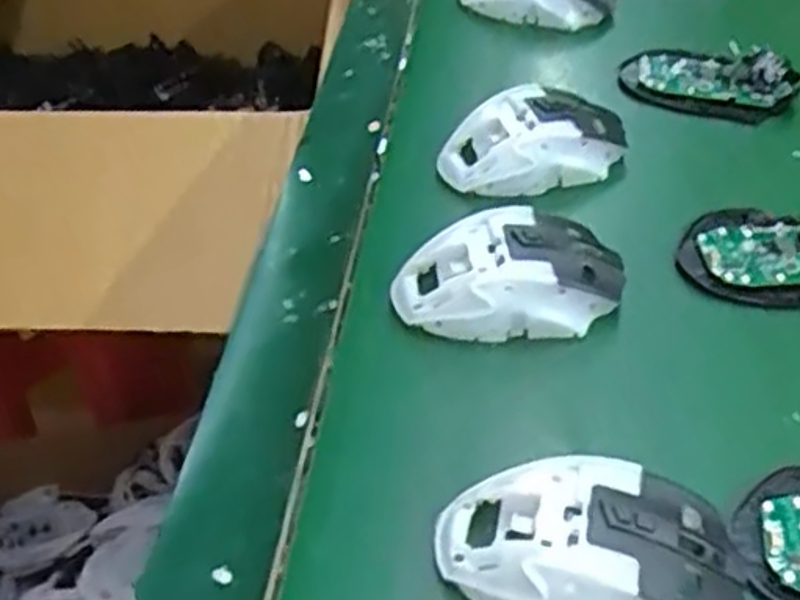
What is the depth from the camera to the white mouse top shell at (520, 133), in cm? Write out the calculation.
Edges: (436, 164), (622, 123)
True size parallel to the image plane ≈ 11.6 cm
Apparent size = √((622 - 436)² + (164 - 123)²) = 190 px
Focal length ≈ 950 px
Distance from the camera = focal length · true size / apparent size = 950 · 11.6 / 190 = 58.0 cm
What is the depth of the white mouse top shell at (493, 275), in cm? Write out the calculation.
Edges: (391, 282), (624, 269)
True size parallel to the image plane ≈ 12.1 cm
Apparent size = √((624 - 391)² + (282 - 269)²) = 233 px
Distance from the camera = focal length · true size / apparent size = 950 · 12.1 / 233 = 49.3 cm
